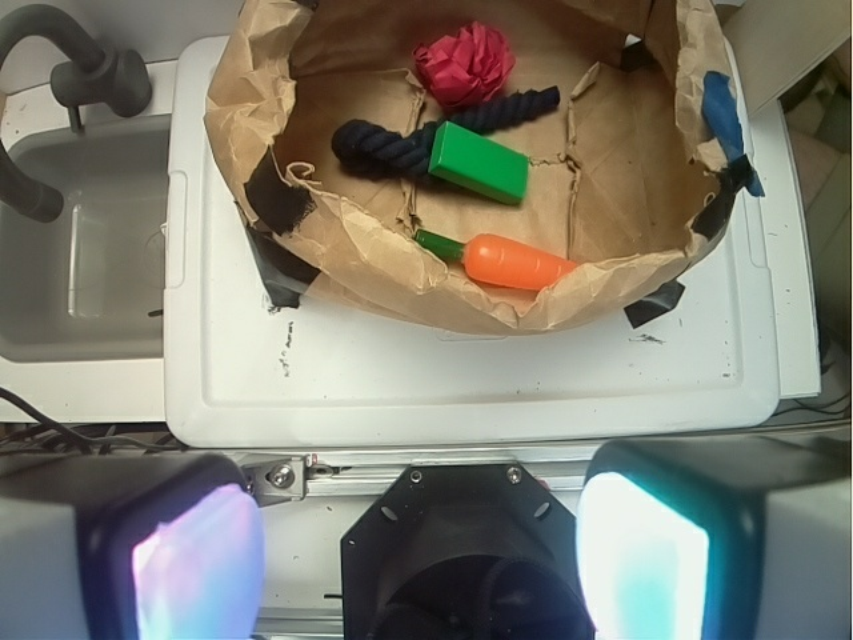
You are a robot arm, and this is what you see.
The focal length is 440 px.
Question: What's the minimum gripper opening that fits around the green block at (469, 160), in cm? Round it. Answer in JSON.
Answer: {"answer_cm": 3}

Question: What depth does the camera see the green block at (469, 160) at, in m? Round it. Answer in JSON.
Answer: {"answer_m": 0.26}

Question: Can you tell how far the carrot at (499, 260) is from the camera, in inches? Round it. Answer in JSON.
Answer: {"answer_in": 10}

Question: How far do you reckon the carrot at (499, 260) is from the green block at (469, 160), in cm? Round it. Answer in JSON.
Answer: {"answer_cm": 6}

